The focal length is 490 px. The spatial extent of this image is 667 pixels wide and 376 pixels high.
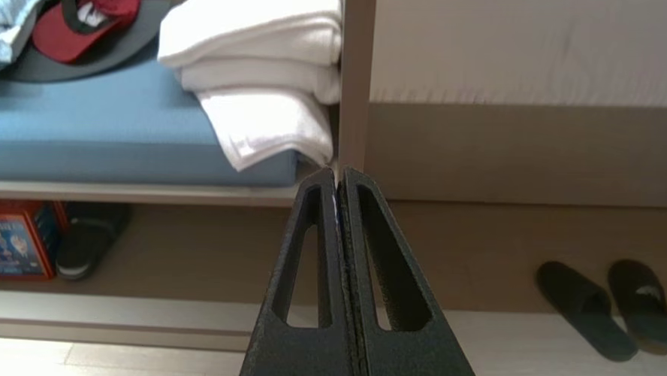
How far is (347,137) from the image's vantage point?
2.312ft

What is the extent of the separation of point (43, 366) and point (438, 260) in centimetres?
93.7

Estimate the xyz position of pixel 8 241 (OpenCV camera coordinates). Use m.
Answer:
(-0.698, 0.115, 0.998)

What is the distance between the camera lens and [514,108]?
124.9cm

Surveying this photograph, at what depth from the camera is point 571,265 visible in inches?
49.15

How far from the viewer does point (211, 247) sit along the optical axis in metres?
1.170

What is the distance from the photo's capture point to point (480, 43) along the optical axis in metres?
0.620

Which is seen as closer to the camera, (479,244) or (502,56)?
(502,56)

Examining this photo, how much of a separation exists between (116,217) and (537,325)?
3.321ft

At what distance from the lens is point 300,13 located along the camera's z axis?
77.0 cm

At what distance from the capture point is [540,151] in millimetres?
1324

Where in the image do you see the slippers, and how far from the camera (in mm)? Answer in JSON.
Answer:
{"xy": [608, 310], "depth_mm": 1124}

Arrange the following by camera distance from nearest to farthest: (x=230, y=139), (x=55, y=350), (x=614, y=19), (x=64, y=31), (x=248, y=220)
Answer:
(x=614, y=19), (x=230, y=139), (x=64, y=31), (x=55, y=350), (x=248, y=220)

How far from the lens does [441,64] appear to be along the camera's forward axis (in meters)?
0.638

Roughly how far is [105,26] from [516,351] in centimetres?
106.0

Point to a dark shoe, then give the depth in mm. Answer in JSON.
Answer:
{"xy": [89, 239], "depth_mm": 1090}

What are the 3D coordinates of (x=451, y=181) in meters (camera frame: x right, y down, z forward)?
(0.325, -0.018, 1.387)

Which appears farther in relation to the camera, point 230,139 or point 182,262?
point 182,262

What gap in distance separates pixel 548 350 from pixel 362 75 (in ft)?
2.504

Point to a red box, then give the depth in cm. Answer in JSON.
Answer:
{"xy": [10, 239], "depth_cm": 99.3}
